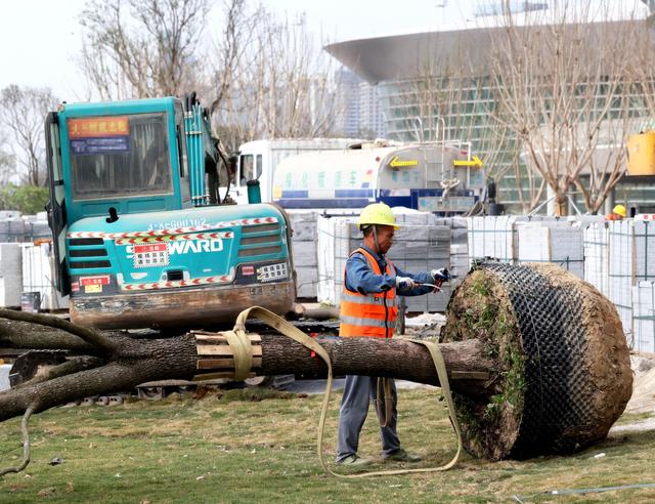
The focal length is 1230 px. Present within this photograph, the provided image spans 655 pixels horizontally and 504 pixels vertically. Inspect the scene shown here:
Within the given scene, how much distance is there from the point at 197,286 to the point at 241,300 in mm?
465

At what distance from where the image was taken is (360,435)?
10.5 metres

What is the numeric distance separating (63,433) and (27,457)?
14.5 feet

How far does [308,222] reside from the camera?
921 inches

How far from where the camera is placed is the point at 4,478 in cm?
884

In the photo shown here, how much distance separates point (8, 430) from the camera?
11477mm

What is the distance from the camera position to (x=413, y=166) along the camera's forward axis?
2973cm

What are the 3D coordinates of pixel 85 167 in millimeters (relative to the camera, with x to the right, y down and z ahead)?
(-2557, -892, 13031)

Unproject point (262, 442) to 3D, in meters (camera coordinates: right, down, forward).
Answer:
(-0.56, 1.64, 10.66)

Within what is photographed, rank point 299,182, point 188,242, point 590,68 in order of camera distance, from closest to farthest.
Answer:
point 188,242 → point 299,182 → point 590,68

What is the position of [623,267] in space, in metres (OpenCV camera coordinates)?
(3.73, 0.20, 15.54)

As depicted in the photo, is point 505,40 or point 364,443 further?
point 505,40

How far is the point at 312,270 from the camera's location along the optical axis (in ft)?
76.1

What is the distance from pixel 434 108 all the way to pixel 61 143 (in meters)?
47.5

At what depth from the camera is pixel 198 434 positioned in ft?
36.8

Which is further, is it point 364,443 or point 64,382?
point 364,443

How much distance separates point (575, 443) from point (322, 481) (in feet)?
5.90

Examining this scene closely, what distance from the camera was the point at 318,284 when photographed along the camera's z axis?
22.5 metres

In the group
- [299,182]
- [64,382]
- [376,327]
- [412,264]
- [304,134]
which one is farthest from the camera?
[304,134]

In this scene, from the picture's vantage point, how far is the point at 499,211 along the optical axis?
34.1 meters

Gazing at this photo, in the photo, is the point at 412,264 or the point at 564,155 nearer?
the point at 412,264

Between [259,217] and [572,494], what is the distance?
20.4 feet

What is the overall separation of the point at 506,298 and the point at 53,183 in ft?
19.2
